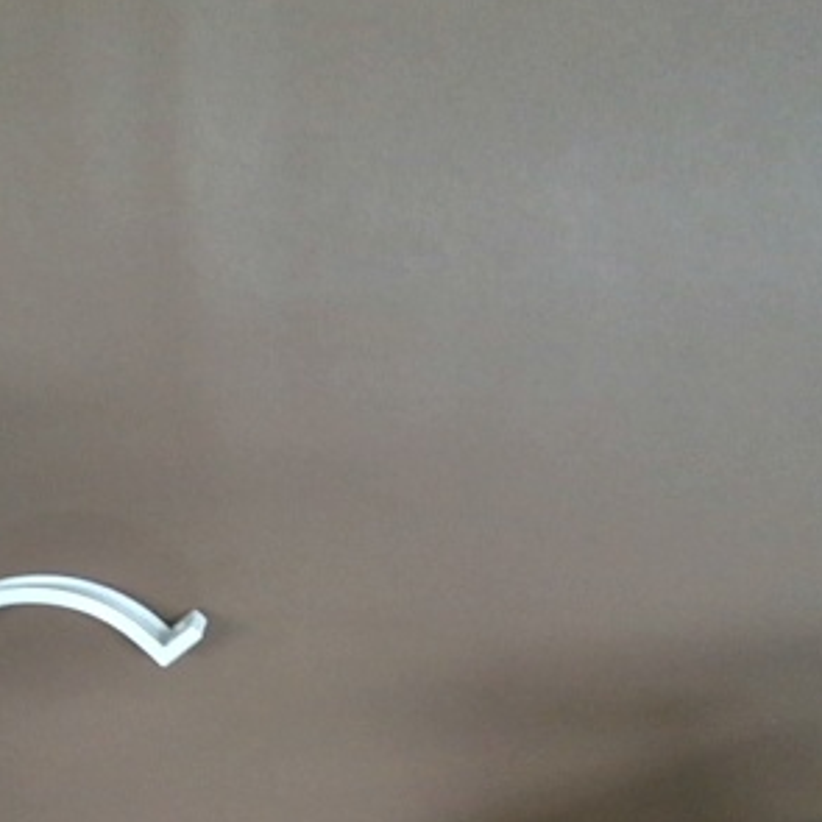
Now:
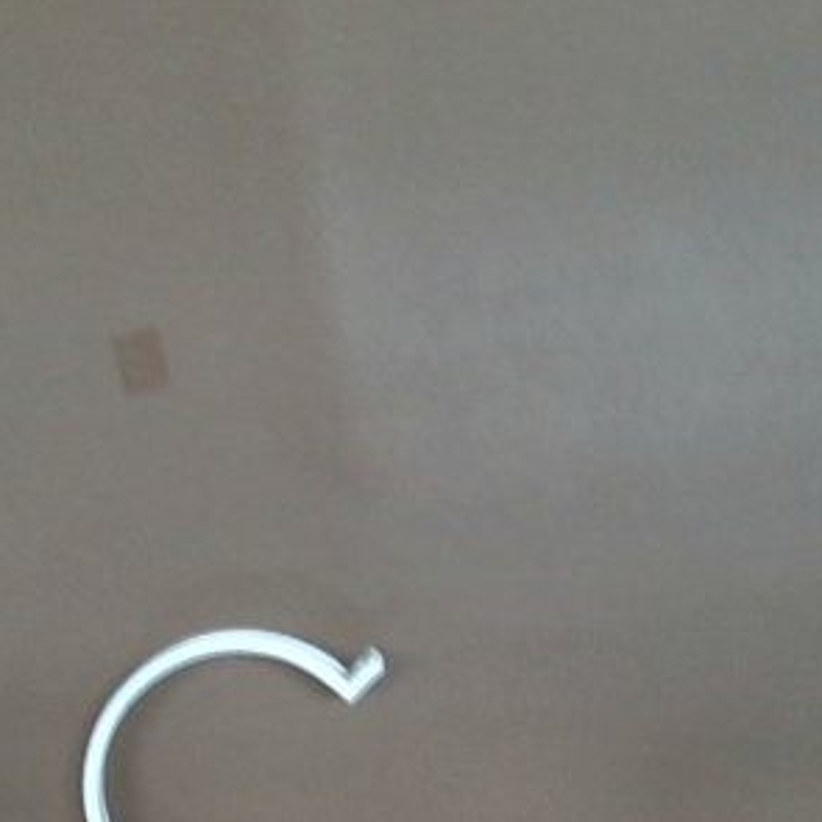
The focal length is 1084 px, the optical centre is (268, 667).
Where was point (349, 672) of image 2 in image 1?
[168, 634]
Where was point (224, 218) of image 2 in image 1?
[66, 107]
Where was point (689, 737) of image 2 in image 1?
[520, 733]
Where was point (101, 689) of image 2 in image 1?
out of view
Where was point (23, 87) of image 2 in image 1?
out of view
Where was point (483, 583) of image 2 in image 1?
[322, 554]
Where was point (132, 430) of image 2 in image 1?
out of view
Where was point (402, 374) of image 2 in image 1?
[256, 315]
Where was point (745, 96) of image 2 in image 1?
[683, 33]
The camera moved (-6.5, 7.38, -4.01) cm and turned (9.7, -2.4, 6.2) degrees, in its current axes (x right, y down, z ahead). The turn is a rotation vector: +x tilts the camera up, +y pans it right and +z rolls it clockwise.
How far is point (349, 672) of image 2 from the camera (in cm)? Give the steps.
Match in image 1: (168, 634)
Lens distortion: small
Without the rotation = (168, 634) rotated by (-9.7, 2.4, -6.2) degrees = (220, 827)
Parallax in y = 827 − 672 = 155 px
Pixels from centre = 827 − 667 = 160 px
Depth = (focal length × move down − pixels from centre × move ahead) ÷ parallax = (1084 × 7.38 − 160 × (-4.01)) ÷ 155 = (7999.92 − (-641.6)) ÷ 155 = 8641.52 ÷ 155 = 55.8 cm
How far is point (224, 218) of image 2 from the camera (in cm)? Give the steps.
Match in image 1: (66, 107)
Lens distortion: small
Without the rotation = (66, 107) rotated by (-9.7, 2.4, -6.2) degrees = (79, 346)
Parallax in x = 79 − 224 = -145 px
Pixels from centre = 79 − 268 = -189 px
Depth = (focal length × move right − pixels from centre × move ahead) ÷ parallax = (1084 × (-6.5) − (-189) × (-4.01)) ÷ (-145) = (-7046 − 757.89) ÷ (-145) = -7803.89 ÷ (-145) = 53.8 cm
